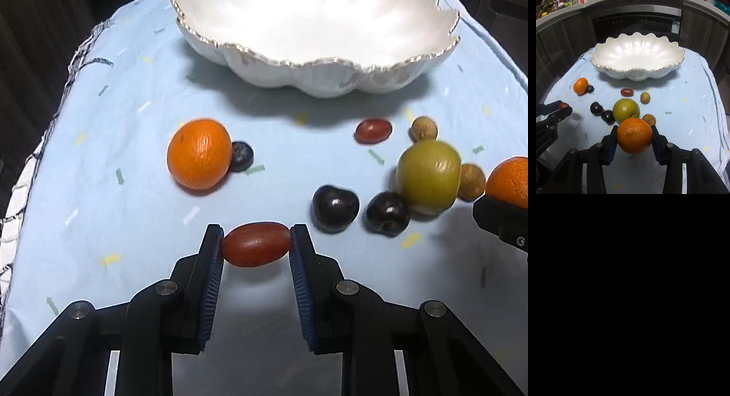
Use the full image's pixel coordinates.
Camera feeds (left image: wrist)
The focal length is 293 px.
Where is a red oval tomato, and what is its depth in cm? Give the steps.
Position in the image: (256, 245)
Edge pixels: (253, 222), (258, 266)
Size in the image = √((258 - 253)² + (266 - 222)²) = 44 px
Physical size ≈ 1.8 cm
Depth = focal length · physical size / size in the image = 293 · 1.8 / 44 = 12.0 cm
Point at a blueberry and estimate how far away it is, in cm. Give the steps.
Position in the image: (241, 157)
Edge pixels: (239, 172), (244, 142)
Size in the image = √((244 - 239)² + (172 - 142)²) = 30 px
Physical size ≈ 2.1 cm
Depth = focal length · physical size / size in the image = 293 · 2.1 / 30 = 20.5 cm
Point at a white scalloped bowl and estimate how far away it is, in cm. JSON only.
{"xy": [427, 24], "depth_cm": 24.9}
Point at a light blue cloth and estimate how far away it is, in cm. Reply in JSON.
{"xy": [145, 101], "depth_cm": 25.1}
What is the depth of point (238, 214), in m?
0.185
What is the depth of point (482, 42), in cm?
28.9
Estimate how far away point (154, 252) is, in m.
0.171
